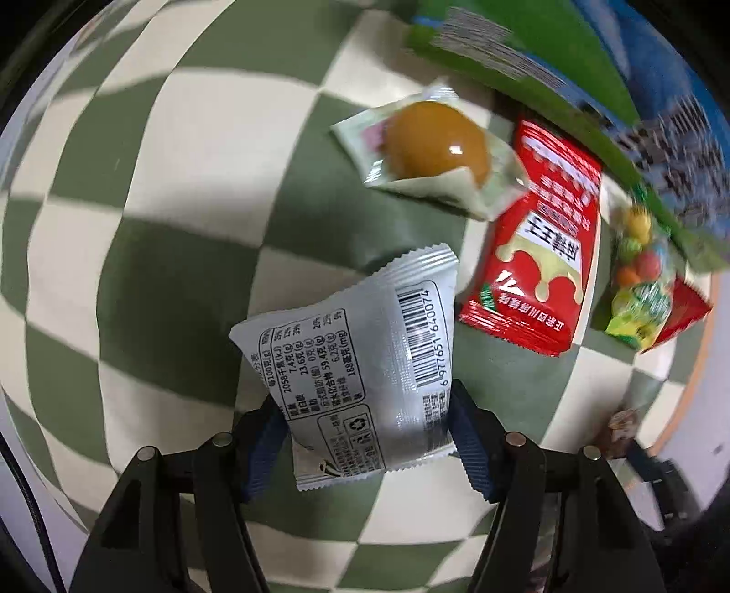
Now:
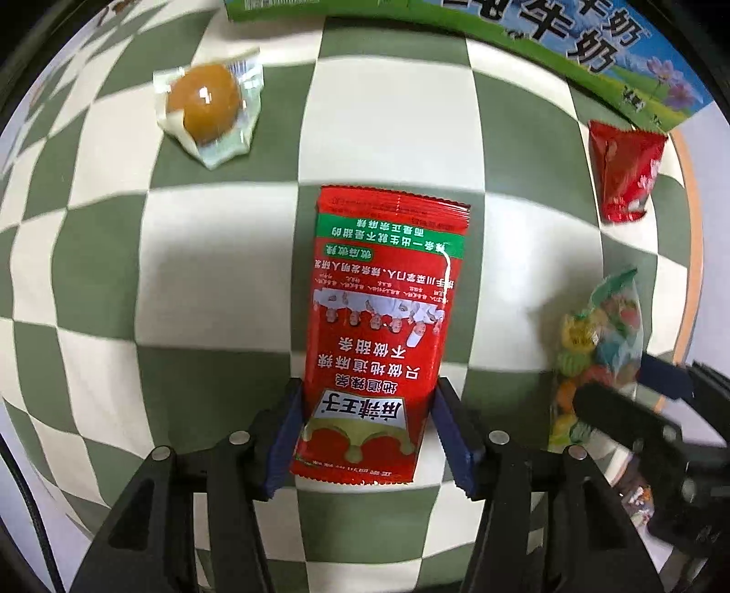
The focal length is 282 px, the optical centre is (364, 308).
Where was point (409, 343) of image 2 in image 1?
hidden
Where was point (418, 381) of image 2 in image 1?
hidden
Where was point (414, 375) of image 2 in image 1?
hidden
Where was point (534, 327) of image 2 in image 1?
hidden
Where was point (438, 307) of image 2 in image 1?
hidden
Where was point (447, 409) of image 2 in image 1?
on the gripper
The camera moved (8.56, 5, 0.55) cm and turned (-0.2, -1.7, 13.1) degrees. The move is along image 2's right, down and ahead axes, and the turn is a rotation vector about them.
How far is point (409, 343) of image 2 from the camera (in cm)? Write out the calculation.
Match in image 1: hidden, so can't triangulate
Depth ≈ 9.7 cm
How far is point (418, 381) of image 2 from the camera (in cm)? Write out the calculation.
Match in image 1: hidden, so can't triangulate
Depth ≈ 9.9 cm
